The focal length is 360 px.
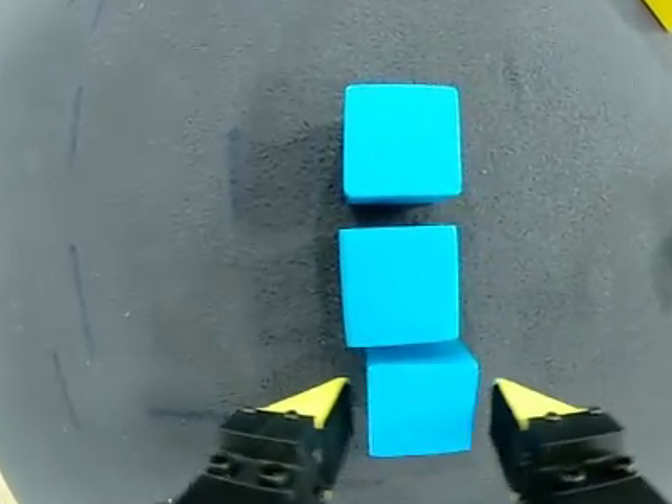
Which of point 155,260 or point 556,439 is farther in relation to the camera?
point 155,260

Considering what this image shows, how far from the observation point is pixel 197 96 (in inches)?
4.64

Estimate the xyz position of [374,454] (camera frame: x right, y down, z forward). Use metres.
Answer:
(0.008, 0.056, 0.088)

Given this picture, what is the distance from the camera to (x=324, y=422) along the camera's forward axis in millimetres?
87

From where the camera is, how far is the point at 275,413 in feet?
0.286

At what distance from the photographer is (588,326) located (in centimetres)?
11.1

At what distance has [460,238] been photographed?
0.372 feet

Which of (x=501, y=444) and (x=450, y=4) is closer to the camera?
(x=501, y=444)

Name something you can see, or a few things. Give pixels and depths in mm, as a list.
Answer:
- end blue cube (421, 413): 85 mm

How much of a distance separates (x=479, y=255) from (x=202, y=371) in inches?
4.31

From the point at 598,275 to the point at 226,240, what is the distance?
0.140 m

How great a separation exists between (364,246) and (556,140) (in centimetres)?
8.7

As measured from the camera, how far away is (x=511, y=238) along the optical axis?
0.368ft

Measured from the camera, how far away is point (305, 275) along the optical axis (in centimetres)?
11.8

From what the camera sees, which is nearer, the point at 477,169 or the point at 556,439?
the point at 556,439

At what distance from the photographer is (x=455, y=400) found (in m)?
0.083

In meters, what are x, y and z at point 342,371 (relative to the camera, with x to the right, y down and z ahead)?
(0.001, 0.041, 0.119)

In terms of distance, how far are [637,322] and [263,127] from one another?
171mm
